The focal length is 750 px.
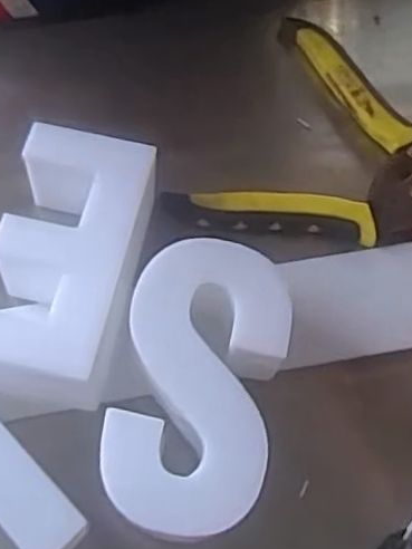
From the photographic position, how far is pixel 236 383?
11.12 inches

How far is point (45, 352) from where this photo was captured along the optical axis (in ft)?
0.95

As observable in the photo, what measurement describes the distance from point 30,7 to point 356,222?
212mm

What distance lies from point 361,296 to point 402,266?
25 mm

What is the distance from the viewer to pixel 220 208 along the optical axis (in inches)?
13.70

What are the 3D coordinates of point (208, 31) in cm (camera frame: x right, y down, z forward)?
(0.1, -15.4, 46.5)

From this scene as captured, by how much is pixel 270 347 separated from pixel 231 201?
0.09 metres

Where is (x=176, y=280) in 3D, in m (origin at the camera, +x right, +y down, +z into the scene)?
(-0.012, 0.002, 0.293)

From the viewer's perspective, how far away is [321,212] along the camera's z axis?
13.89 inches

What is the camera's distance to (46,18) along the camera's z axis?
404mm

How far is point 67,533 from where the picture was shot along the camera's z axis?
258 millimetres

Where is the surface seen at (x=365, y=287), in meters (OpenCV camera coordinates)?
(0.073, 0.006, 0.347)

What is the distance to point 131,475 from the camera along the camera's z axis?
10.57 inches

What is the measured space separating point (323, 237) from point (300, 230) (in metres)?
0.01

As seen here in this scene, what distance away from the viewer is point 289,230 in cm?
35.4

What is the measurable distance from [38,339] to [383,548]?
159 millimetres

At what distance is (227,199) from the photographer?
34.9 cm
